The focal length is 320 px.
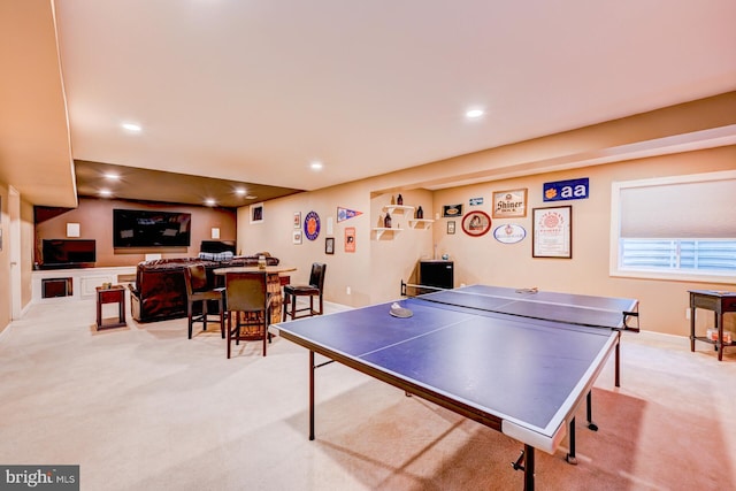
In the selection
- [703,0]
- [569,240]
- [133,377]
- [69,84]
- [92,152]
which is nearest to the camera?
[703,0]

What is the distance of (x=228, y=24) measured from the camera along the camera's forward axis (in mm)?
1752

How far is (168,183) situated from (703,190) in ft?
27.3

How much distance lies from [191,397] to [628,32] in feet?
12.8

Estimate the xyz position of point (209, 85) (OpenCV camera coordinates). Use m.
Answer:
(-1.18, -1.19, 2.42)

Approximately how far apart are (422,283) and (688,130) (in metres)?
4.25

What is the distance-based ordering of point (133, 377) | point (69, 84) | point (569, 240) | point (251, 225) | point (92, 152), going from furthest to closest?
point (251, 225) → point (569, 240) → point (92, 152) → point (133, 377) → point (69, 84)

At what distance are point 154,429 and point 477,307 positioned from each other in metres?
2.51

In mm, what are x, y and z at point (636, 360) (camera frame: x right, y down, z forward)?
(2959, 1267, 3576)

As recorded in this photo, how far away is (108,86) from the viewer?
7.89 ft

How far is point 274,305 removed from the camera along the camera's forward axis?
4.82 m

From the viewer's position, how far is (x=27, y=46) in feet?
4.89

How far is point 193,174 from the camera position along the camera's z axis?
5426 millimetres

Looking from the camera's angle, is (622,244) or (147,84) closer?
(147,84)

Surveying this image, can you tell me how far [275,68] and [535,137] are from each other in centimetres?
276

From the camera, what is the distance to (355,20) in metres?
1.72

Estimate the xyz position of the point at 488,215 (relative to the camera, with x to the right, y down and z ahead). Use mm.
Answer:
(2167, -539, 5852)

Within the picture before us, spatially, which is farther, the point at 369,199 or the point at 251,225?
the point at 251,225

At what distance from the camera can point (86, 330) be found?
473 cm

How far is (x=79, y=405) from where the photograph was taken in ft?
8.42

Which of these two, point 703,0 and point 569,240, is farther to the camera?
point 569,240

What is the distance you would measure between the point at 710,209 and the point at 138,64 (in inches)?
237

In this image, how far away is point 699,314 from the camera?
159 inches
